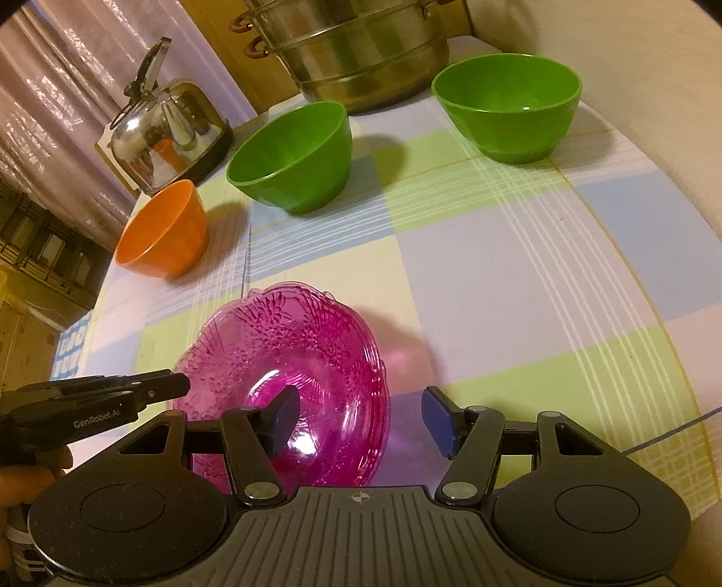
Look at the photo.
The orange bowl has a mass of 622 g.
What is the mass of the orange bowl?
The orange bowl has a mass of 622 g.

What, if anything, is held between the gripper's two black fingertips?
Nothing

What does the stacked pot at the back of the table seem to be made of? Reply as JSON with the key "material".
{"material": "metal"}

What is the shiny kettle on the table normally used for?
Boiling water

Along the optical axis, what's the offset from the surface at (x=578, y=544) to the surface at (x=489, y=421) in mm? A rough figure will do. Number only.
49

